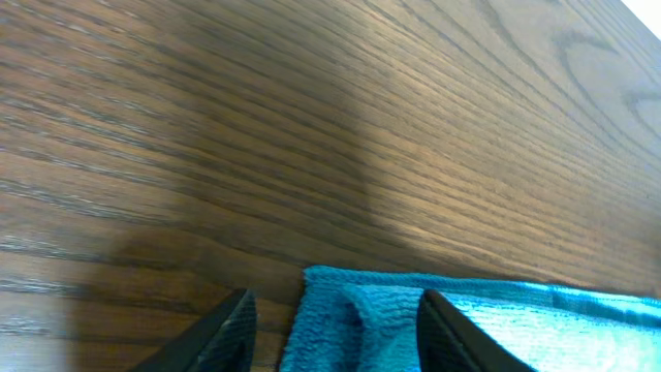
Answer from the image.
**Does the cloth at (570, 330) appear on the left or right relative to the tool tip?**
Right.

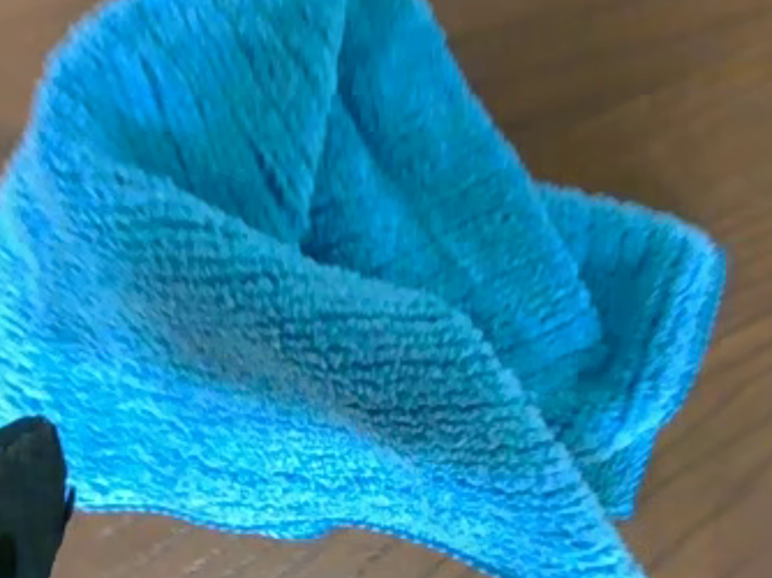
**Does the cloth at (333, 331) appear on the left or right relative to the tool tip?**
Left.

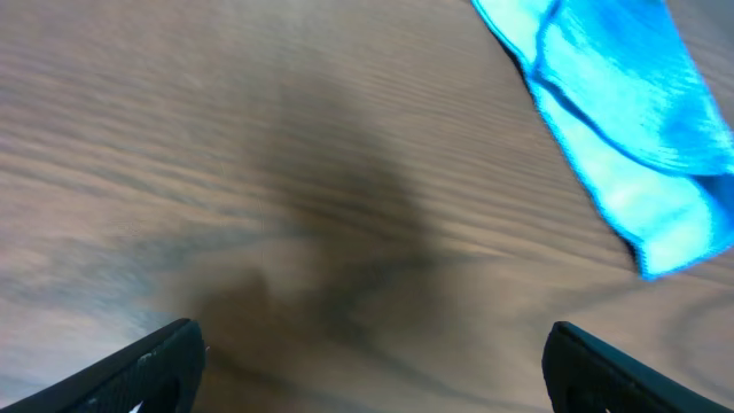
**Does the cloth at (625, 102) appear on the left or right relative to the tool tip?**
Right.

